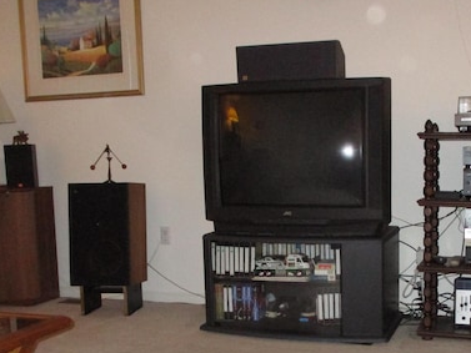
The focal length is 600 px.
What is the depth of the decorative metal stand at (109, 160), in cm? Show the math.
Edge pixels: (109, 145), (90, 170)
Real size ≈ 20.1 cm
Size in the image = √((109 - 90)² + (170 - 145)²) = 31 px
Depth = focal length × real size / size in the image = 600 × 20.1 / 31 = 389.0 cm
